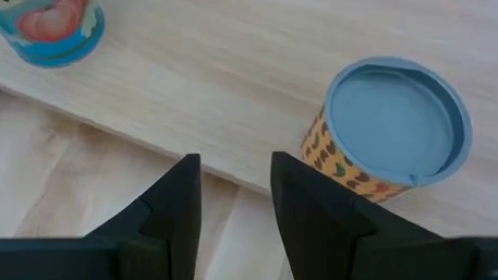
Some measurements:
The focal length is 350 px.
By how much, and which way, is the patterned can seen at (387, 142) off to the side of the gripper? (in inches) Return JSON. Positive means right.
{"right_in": 3.0}
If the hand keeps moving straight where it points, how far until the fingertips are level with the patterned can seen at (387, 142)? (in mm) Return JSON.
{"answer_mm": 51}
